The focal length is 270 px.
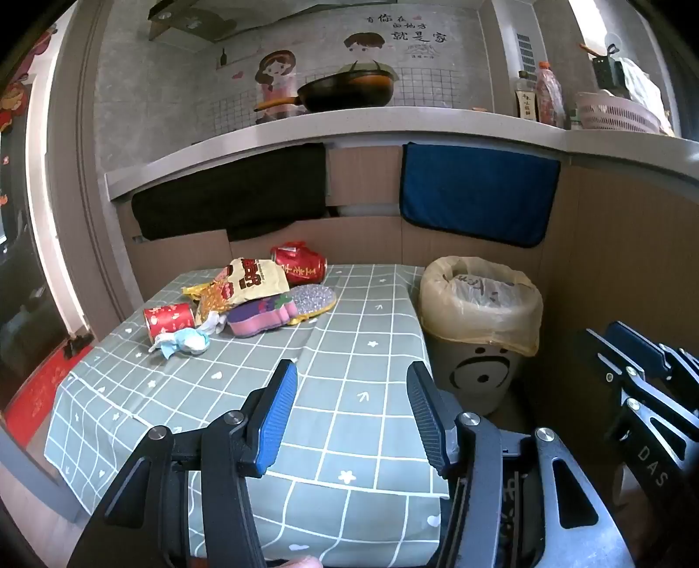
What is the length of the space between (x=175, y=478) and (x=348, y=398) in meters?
0.236

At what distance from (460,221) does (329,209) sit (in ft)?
0.967

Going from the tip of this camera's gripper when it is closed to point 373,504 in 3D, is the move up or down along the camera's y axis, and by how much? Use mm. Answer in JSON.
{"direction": "down", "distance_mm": 131}

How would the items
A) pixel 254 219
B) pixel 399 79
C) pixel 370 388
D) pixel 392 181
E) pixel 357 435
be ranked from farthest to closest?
1. pixel 399 79
2. pixel 254 219
3. pixel 392 181
4. pixel 370 388
5. pixel 357 435

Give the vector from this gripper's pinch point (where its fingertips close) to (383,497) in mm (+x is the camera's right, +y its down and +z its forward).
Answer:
(27, 128, 40)

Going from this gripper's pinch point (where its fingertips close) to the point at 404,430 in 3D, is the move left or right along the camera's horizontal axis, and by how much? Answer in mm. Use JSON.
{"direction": "right", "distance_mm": 52}

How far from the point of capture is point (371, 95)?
2.031ft

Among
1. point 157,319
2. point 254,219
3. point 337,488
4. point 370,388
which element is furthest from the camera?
point 254,219

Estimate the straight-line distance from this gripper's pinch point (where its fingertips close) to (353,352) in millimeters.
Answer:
220

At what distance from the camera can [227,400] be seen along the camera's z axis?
271 millimetres

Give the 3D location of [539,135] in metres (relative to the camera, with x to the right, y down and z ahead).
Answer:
(0.401, -0.339, 0.386)

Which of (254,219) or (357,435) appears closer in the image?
(357,435)

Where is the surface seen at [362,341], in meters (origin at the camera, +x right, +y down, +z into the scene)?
(0.017, 0.064, 0.365)

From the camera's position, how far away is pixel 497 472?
50 millimetres

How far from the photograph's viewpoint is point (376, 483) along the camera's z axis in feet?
0.599

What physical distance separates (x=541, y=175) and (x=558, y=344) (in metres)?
0.418

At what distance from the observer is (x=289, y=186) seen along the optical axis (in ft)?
1.790

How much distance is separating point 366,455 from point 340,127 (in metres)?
0.544

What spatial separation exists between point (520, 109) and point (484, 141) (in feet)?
1.390

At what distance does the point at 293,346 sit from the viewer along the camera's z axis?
0.362m

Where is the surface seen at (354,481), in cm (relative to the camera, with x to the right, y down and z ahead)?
(0.4, 15.6, 18.6)

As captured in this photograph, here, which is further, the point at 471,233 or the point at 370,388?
the point at 471,233

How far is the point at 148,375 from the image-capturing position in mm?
294

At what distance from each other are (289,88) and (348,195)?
79.5cm

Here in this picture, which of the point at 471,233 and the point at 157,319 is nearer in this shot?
the point at 157,319

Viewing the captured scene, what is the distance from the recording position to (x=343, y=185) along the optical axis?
54.7cm

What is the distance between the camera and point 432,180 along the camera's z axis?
50.5cm
